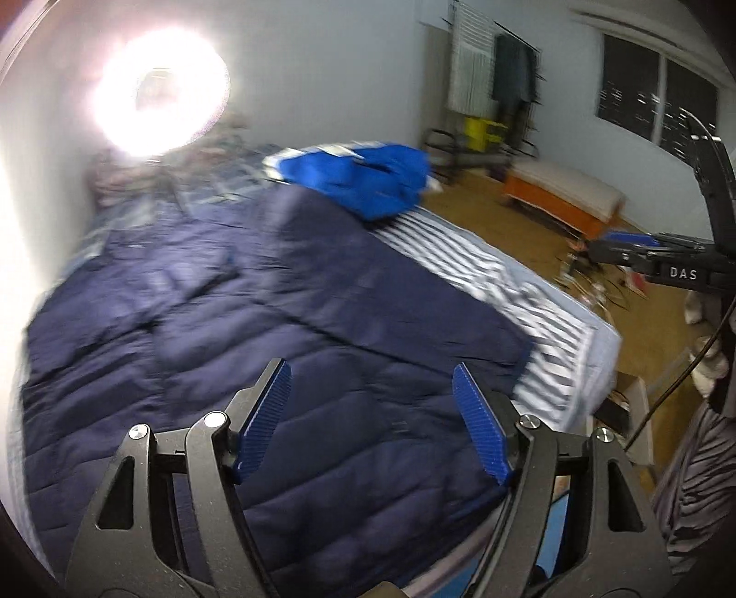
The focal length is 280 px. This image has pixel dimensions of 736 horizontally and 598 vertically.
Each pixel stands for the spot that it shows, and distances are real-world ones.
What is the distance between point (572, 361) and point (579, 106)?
9.593ft

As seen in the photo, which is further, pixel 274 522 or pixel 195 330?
pixel 195 330

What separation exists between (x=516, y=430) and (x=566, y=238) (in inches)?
66.85

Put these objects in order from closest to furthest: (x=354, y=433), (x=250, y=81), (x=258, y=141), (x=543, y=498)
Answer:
(x=543, y=498) → (x=354, y=433) → (x=250, y=81) → (x=258, y=141)

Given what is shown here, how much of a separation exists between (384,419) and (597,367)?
303 mm

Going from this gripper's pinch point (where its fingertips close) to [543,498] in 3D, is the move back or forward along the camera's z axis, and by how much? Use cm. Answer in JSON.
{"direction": "back", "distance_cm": 9.0}

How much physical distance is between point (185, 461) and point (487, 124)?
2383mm

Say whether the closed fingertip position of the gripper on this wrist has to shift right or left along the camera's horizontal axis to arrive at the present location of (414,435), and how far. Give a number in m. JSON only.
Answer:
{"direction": "right", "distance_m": 0.039}

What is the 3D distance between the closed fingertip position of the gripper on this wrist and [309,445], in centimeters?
11.8

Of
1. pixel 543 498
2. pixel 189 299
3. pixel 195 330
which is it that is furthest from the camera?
pixel 189 299

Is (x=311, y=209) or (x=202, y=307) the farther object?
(x=311, y=209)

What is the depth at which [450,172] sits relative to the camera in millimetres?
1814

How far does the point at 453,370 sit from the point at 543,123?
3.068 m

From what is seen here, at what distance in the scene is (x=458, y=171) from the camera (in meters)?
1.927

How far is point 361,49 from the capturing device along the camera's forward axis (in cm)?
139.6

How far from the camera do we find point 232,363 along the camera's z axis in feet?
0.833

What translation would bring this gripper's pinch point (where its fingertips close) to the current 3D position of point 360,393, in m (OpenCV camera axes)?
(-0.007, 0.060, 0.116)

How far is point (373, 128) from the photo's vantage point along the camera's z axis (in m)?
1.832

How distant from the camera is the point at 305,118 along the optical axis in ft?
4.996

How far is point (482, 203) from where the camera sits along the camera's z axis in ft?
5.298

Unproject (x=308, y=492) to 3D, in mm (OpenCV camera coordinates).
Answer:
(-44, 148, 164)

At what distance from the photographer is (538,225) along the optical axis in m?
1.416

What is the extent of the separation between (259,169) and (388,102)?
1356mm

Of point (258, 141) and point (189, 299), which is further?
point (258, 141)

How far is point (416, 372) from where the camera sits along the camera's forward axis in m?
0.256

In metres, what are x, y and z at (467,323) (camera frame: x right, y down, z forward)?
(0.118, 0.042, 0.328)

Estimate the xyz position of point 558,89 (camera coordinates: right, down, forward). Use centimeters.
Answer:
(186.4, -197.0, 178.9)
